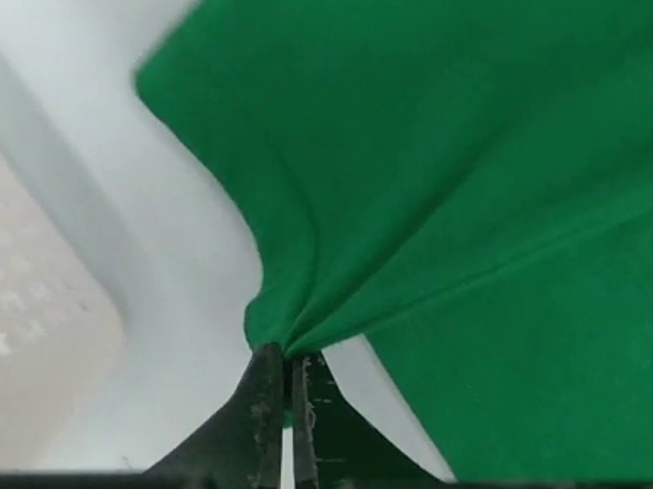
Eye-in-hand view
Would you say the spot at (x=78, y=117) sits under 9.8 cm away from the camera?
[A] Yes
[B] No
[B]
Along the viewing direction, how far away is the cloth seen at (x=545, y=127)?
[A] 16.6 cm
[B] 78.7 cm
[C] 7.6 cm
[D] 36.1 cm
[A]
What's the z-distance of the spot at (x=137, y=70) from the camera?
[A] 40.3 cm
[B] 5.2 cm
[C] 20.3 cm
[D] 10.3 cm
[C]
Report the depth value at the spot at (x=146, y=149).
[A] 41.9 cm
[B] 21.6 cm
[B]
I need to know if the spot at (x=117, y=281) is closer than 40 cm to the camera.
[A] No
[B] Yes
[B]
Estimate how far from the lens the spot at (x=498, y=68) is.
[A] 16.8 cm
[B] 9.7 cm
[A]
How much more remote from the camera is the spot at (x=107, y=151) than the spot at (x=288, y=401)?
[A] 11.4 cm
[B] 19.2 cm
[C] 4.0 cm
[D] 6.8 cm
[A]
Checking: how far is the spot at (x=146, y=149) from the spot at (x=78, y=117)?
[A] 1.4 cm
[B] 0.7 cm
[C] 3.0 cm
[C]
